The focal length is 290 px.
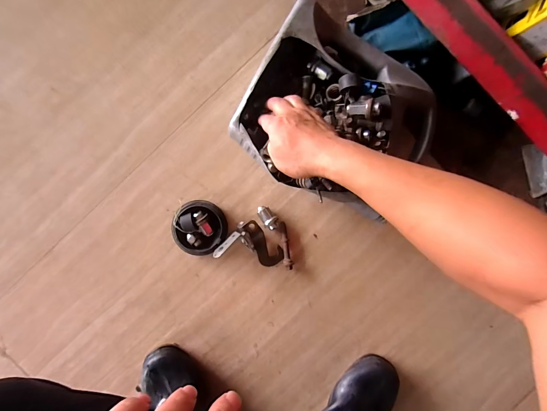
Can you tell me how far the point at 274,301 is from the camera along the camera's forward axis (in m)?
0.52

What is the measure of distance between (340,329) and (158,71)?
0.57 m

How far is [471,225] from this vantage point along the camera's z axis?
0.25 m

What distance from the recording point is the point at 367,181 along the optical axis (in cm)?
30.1

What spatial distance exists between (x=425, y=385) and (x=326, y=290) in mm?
267

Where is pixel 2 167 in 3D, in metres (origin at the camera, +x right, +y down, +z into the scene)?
(-0.487, -0.068, 0.479)

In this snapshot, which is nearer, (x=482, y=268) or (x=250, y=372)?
(x=482, y=268)

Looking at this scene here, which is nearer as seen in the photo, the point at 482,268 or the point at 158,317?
the point at 482,268

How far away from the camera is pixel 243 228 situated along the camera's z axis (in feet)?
1.57

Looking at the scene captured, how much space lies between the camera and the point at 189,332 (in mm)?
512

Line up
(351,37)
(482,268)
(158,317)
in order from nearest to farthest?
(482,268) → (351,37) → (158,317)

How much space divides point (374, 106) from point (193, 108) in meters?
0.30

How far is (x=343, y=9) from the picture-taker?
507 mm

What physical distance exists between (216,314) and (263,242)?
0.16m

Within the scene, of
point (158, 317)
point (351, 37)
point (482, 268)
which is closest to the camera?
point (482, 268)

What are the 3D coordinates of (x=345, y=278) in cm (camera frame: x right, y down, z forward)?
(12.8, 13.2, 52.9)

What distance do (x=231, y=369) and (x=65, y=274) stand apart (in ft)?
1.12

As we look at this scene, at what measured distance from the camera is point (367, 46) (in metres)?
0.45

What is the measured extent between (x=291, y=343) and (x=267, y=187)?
290 mm

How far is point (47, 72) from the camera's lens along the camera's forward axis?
1.550 feet

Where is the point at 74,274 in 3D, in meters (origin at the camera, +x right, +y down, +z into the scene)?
(-0.356, 0.123, 0.488)

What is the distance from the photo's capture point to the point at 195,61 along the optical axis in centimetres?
49.1
